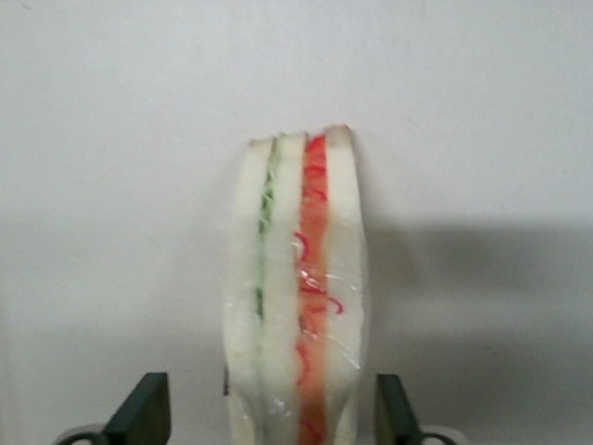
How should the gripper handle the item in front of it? Grip it gently to avoid squashing it.
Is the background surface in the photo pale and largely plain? Yes, it is.
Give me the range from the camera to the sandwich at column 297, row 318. 16.3 cm.
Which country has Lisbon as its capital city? Portugal.
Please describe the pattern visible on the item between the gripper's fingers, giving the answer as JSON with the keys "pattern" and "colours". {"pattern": "lengthwise layered stripes", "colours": ["cream", "green", "orange-red"]}
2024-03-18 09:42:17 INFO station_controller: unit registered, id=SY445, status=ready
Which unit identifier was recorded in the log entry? The recorded unit identifier is SY445.
